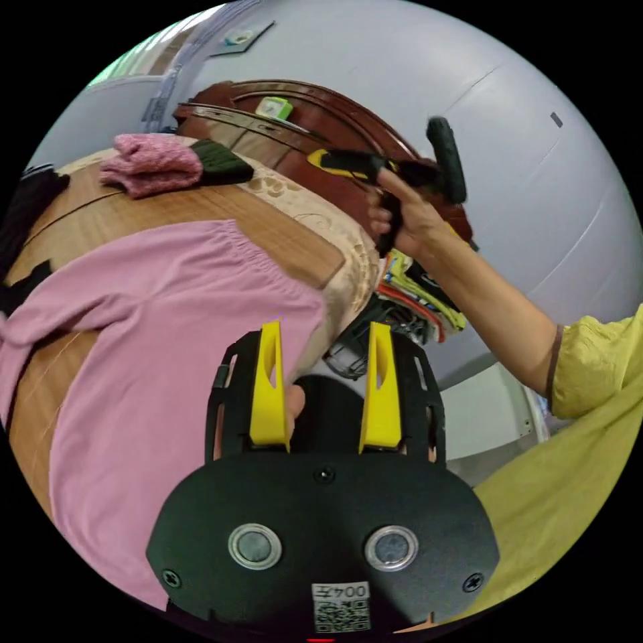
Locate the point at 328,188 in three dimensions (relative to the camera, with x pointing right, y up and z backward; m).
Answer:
(0.035, 0.922, -1.048)

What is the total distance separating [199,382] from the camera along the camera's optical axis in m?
0.280

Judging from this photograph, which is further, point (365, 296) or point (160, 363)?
point (365, 296)

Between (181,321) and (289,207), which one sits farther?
(289,207)

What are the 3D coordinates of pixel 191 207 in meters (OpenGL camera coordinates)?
(-0.528, 0.481, -0.548)

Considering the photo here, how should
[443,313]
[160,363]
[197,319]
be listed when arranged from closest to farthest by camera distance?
[160,363] < [197,319] < [443,313]

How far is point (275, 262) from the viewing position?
60.3 cm

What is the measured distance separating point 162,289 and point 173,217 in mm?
376

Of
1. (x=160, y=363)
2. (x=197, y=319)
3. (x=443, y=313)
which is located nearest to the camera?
(x=160, y=363)

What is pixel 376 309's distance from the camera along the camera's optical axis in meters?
1.109

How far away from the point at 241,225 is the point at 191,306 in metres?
0.463

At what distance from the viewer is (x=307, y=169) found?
3.304ft

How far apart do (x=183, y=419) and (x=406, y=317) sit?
1.103 metres

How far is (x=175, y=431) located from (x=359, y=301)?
845 millimetres

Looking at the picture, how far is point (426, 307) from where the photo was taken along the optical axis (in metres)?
0.913

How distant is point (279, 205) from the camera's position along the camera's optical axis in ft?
3.110

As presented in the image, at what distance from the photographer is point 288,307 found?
481 millimetres

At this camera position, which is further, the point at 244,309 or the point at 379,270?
the point at 379,270

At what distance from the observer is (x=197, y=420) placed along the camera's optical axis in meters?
0.243

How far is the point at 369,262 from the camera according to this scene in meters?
1.006

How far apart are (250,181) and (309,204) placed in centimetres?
43.5

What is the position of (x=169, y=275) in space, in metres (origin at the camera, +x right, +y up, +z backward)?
(-0.369, 0.125, -0.350)

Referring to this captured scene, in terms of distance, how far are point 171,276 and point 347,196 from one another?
3.774 ft
